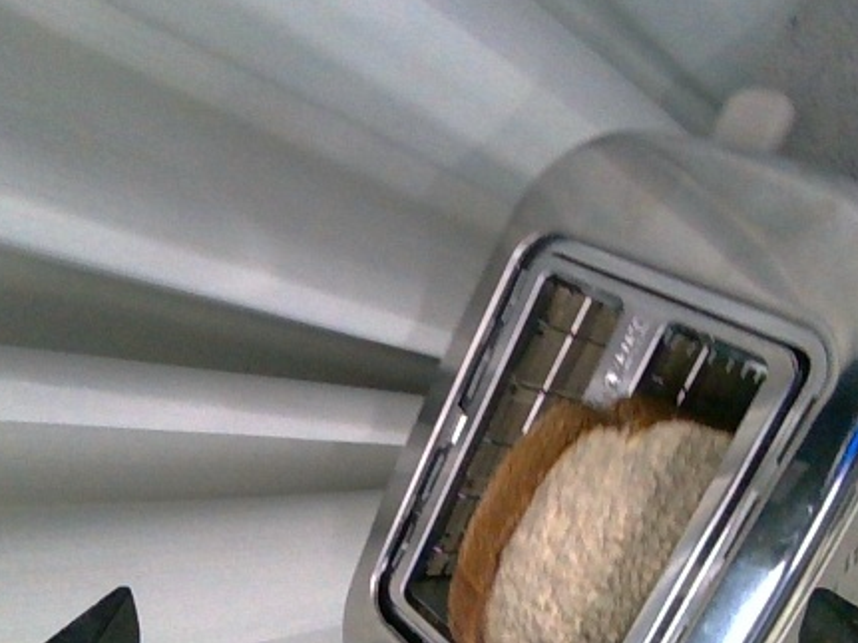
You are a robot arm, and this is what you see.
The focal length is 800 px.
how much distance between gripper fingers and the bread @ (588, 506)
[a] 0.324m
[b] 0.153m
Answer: b
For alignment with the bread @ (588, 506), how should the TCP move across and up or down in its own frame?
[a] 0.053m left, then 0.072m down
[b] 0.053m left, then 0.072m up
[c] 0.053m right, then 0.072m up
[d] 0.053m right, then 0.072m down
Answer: d
